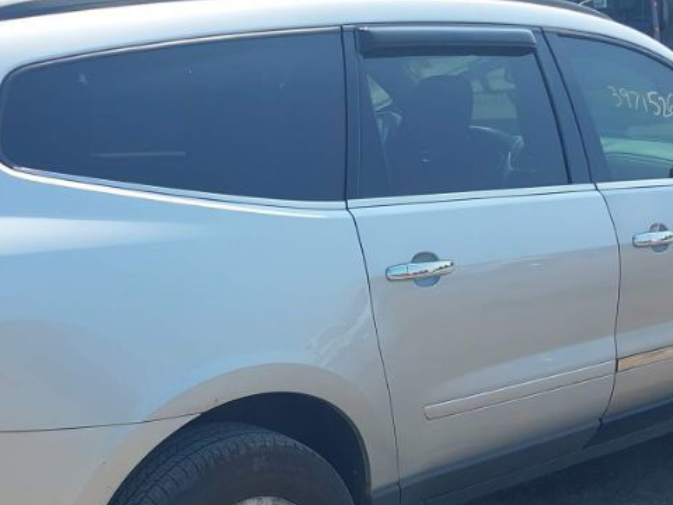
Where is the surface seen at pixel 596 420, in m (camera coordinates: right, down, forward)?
(0.87, 0.56, 4.20)

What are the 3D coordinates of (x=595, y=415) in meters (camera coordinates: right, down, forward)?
(0.86, 0.55, 4.18)

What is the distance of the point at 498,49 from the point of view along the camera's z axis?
4.09 metres

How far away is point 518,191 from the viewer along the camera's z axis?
3.92 m

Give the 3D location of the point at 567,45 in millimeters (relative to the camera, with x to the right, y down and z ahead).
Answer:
(771, -687, 4314)

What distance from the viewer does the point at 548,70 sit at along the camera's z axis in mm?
4211

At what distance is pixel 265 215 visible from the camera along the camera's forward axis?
320 cm

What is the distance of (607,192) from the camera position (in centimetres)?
419

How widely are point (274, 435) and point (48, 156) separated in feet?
2.92

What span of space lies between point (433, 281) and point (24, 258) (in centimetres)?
125

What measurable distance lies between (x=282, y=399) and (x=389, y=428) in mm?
360

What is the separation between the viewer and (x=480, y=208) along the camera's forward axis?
3744mm

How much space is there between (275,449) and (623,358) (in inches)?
61.1

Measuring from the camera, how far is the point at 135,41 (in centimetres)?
317

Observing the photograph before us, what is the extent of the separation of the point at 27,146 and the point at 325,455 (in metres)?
1.22

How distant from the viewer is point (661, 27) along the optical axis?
19197mm

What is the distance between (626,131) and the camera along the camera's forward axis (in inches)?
174
